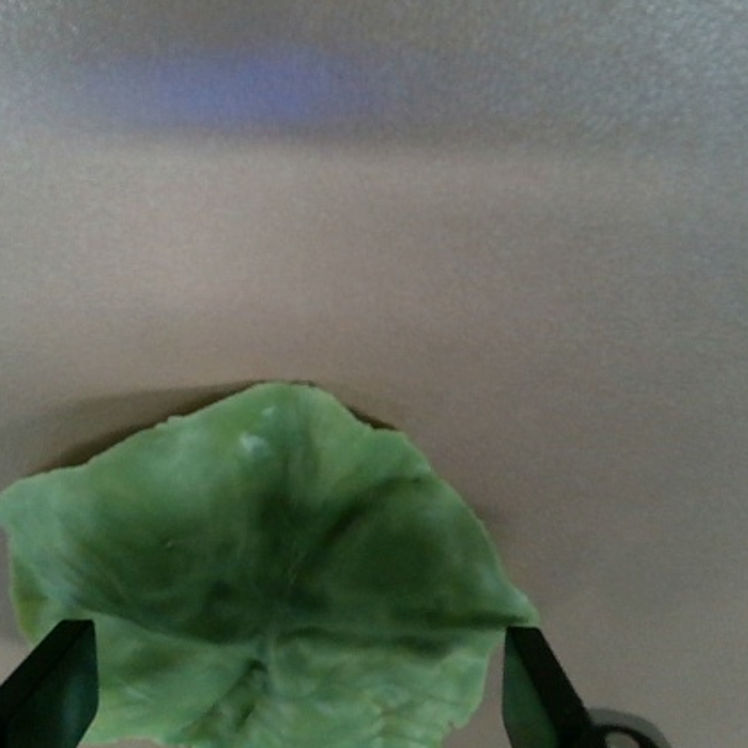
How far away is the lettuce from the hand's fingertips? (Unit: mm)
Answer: 31 mm
